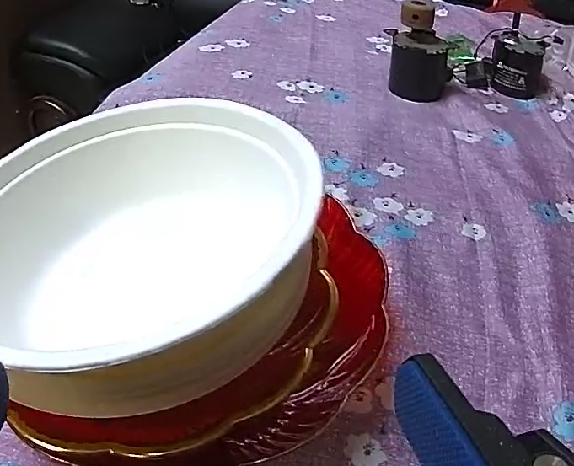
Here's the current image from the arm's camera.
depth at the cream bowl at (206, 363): 14 cm
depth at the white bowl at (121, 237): 22 cm
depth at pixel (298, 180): 18 cm
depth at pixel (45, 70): 125 cm
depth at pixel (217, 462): 17 cm
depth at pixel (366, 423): 23 cm
